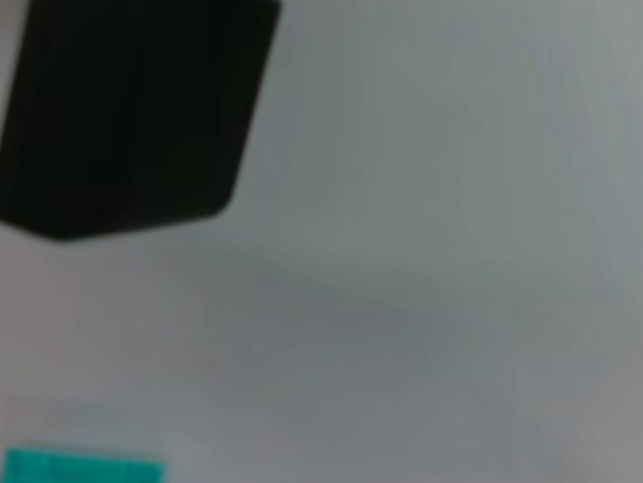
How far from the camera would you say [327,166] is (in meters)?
0.21

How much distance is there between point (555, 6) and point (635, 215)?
56 mm

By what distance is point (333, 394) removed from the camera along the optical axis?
0.646 feet

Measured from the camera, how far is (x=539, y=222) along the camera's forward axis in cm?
20.7

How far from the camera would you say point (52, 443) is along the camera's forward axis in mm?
192

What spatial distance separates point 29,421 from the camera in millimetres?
193

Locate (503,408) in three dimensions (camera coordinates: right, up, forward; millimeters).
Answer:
(41, -37, 198)

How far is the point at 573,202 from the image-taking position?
209mm

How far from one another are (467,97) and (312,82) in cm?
3.8

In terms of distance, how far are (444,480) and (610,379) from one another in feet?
0.14

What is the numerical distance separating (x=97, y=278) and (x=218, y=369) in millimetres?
34

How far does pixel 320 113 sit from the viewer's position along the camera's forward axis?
0.21 metres

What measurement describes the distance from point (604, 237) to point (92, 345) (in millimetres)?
120

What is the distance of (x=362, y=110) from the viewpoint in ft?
0.69

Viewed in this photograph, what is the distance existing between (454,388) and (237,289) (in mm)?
54

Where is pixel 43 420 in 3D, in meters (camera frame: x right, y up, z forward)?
(-0.060, -0.039, 0.193)

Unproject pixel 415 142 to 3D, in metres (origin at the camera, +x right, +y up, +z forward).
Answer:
(0.023, 0.024, 0.210)

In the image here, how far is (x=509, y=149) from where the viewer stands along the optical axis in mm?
211
